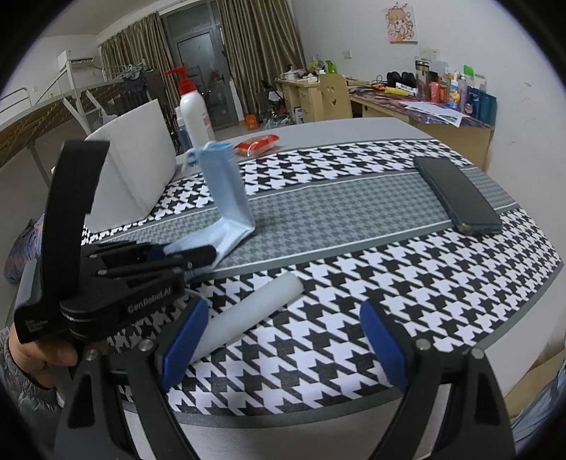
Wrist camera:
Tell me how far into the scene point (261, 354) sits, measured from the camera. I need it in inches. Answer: Depth: 5.2 inches.
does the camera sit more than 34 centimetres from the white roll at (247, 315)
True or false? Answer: False.
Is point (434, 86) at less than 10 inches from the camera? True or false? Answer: False.
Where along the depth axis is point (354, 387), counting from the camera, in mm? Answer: Looks like 107 millimetres.
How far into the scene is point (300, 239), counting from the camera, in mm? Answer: The depth is 203 millimetres.
